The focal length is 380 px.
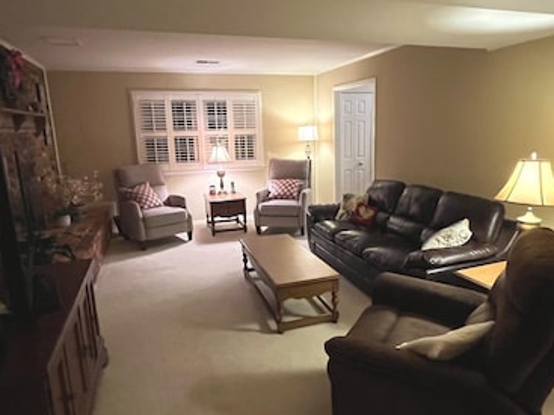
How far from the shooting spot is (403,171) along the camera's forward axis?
171 inches

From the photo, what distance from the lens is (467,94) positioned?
3412 millimetres

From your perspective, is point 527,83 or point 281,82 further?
point 281,82

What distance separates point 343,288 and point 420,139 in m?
1.83

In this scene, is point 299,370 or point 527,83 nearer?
point 299,370

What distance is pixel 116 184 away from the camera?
221 inches

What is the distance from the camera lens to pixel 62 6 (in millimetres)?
1857

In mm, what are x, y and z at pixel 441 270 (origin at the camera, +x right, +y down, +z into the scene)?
(1172, 449, 2660)

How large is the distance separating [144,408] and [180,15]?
82.3 inches

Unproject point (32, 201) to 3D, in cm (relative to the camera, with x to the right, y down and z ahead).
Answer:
(-123, -3, 199)

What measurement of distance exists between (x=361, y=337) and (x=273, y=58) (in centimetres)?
392

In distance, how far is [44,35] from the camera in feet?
11.8

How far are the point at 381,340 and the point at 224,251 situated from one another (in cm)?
316

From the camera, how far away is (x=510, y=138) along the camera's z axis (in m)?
3.01

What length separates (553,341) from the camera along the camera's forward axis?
1.24 m

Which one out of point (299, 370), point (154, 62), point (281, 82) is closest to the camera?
point (299, 370)

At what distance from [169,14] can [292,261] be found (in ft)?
6.39

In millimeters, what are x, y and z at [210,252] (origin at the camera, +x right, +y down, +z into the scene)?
(-796, 554, 4727)

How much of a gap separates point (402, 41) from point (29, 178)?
8.18ft

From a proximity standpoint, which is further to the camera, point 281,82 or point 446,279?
point 281,82

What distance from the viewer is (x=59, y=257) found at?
3.45m

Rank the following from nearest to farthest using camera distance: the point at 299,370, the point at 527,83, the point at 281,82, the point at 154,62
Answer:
the point at 299,370 < the point at 527,83 < the point at 154,62 < the point at 281,82

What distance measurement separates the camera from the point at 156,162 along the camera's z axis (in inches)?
237
